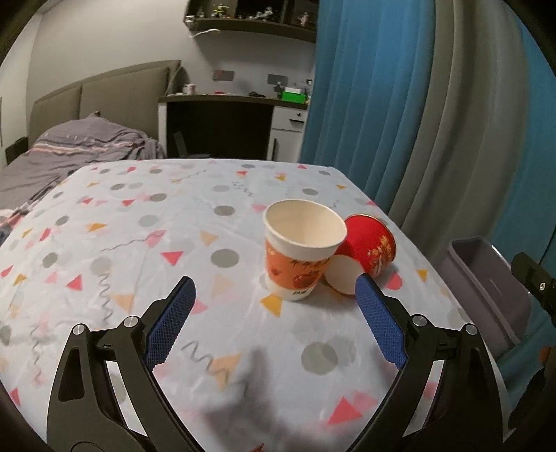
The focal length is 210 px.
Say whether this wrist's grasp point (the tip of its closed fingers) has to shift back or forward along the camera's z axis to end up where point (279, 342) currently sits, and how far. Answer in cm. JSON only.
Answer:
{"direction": "forward", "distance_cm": 3.1}

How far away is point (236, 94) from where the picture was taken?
5.064 feet

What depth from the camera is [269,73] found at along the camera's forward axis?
1487 millimetres

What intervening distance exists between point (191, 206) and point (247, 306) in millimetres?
202

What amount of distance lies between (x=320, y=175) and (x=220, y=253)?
14.58 inches

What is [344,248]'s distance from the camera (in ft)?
0.674

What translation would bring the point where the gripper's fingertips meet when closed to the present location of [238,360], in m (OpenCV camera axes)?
(-0.029, 0.076, 0.011)

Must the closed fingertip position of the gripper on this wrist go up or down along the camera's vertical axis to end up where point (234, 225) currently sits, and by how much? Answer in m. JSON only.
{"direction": "up", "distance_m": 0.031}

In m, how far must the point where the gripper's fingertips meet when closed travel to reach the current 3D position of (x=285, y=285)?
0.063

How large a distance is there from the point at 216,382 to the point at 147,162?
52.9cm

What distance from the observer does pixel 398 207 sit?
515 mm

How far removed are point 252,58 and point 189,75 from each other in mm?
539

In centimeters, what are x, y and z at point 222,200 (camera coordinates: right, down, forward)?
(-9.0, -3.8, 35.0)

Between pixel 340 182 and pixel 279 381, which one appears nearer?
pixel 279 381

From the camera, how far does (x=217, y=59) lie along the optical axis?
52.08 inches

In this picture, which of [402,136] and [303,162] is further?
[303,162]

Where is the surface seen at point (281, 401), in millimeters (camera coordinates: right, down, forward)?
(5, 134, 116)

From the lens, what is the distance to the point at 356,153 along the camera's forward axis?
72.3 centimetres

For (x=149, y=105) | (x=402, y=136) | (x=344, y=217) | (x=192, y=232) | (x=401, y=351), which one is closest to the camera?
(x=401, y=351)

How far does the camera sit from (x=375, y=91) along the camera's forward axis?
56.2 centimetres

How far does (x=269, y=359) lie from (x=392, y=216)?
54.0 centimetres

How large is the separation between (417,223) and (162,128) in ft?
4.520

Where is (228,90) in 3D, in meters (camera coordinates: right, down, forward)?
(-0.393, -1.111, 1.511)

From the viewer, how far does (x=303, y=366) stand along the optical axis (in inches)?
5.64

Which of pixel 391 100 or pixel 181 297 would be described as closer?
pixel 181 297

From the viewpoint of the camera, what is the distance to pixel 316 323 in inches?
7.14

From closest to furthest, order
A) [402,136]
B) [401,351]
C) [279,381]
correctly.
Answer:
[401,351], [279,381], [402,136]
